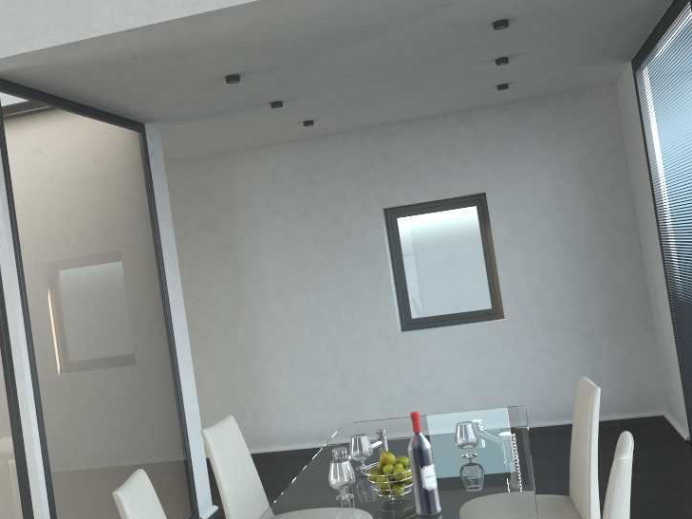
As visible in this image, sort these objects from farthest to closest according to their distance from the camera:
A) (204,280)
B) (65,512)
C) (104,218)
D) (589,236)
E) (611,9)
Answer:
(204,280) → (589,236) → (104,218) → (611,9) → (65,512)

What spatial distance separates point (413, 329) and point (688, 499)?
121 inches

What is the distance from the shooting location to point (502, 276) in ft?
23.4

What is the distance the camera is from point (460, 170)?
717 centimetres

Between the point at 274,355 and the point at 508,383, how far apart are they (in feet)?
6.68

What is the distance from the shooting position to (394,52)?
4715mm

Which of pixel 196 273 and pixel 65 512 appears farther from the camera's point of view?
pixel 196 273

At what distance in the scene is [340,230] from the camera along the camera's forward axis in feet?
24.2

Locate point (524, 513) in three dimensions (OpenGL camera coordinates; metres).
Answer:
(0.54, -0.78, -2.61)

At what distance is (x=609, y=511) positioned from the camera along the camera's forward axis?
7.40ft

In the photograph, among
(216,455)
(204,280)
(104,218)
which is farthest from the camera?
(204,280)

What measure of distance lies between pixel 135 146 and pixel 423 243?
9.68 ft

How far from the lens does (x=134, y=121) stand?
17.9 feet

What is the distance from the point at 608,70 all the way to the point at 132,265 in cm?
374

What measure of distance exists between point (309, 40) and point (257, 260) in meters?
3.57

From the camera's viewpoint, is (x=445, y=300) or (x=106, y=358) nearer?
(x=106, y=358)

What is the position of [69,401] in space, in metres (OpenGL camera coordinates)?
(-1.40, -0.72, -4.22)

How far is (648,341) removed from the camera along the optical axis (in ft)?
22.7

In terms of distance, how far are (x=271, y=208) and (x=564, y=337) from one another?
8.95 feet

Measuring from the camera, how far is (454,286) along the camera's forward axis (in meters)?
7.42

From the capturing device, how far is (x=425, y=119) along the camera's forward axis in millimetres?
7217

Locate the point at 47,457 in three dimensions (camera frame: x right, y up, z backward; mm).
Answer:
(-1415, -942, -3951)

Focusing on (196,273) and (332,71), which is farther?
(196,273)
